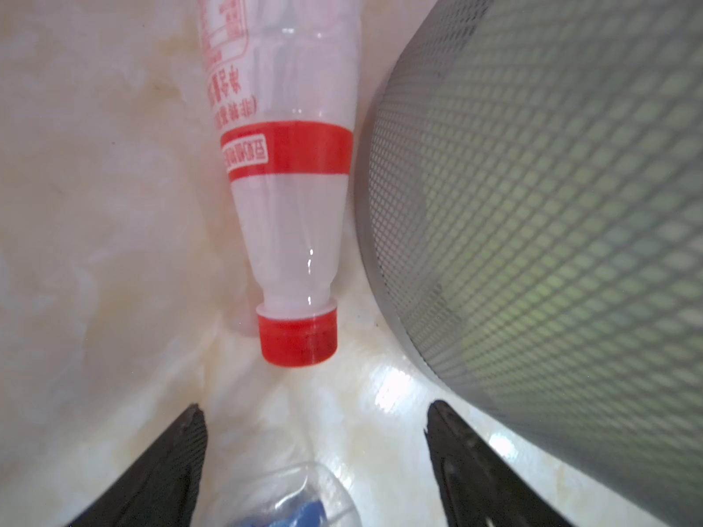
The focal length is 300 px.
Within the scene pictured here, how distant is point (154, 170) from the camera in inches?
4.26

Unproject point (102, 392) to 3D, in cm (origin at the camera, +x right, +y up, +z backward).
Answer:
(-9.2, -4.5, -10.0)

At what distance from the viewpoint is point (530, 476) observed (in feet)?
0.61

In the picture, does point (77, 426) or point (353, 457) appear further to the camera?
point (353, 457)

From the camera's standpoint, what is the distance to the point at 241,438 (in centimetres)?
11.9

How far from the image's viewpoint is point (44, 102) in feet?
0.30

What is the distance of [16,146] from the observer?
0.294 feet

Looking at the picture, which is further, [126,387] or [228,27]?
[126,387]

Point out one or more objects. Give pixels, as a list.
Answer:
- clear blue-labelled bottle [297,497]
- red-capped bottle [293,218]

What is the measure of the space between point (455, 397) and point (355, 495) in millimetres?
67

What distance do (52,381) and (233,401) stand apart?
0.06 metres

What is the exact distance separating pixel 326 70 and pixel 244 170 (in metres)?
0.04

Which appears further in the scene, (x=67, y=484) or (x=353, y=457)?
(x=353, y=457)

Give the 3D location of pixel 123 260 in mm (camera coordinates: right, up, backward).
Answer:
(-88, 1, -103)

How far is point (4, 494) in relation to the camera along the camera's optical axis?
0.286ft

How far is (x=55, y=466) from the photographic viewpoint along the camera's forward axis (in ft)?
0.31

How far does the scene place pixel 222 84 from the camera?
0.279 ft
